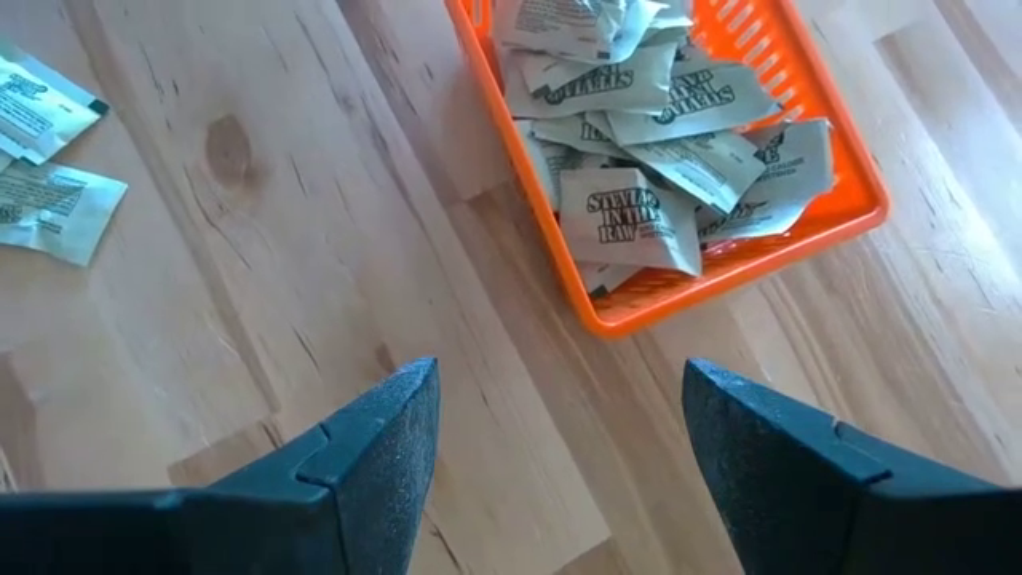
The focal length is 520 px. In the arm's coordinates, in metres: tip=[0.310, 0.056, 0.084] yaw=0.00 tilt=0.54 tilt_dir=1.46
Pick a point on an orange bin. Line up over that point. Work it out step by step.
Orange bin: pixel (751, 31)
Where the gripper would land: (528, 379)
Offset right in the picture ≈ 0.079 m
Offset up in the picture ≈ 0.126 m
Picture right, in the arm's axes = (cos(yaw), sin(yaw)) = (cos(0.00), sin(0.00)) = (1.000, 0.000)
Picture up, in the arm's axes = (-sin(yaw), cos(yaw)) = (0.000, 1.000)
Move = offset right × picture right + offset up × picture up = 0.079 × (1.000, 0.000) + 0.126 × (0.000, 1.000) = (0.079, 0.126) m
Goal = tip + move = (0.310, 0.056) + (0.079, 0.126) = (0.389, 0.182) m
Length of the move = √(0.079² + 0.126²) = 0.149 m
Lined up before moving (within 0.02 m)? 0.149 ≥ 0.02, so no
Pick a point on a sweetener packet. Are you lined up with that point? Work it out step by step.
Sweetener packet: pixel (626, 218)
Where the gripper would land: (528, 379)
Offset right in the picture ≈ 0.032 m
Offset up in the picture ≈ 0.056 m
Picture right, in the arm's axes = (cos(yaw), sin(yaw)) = (cos(0.00), sin(0.00)) = (1.000, 0.000)
Picture up, in the arm's axes = (-sin(yaw), cos(yaw)) = (0.000, 1.000)
Move = offset right × picture right + offset up × picture up = 0.032 × (1.000, 0.000) + 0.056 × (0.000, 1.000) = (0.032, 0.056) m
Goal = tip + move = (0.310, 0.056) + (0.032, 0.056) = (0.342, 0.112) m
Length of the move = √(0.032² + 0.056²) = 0.064 m
Lined up (within 0.02 m)? 0.064 ≥ 0.02, so no
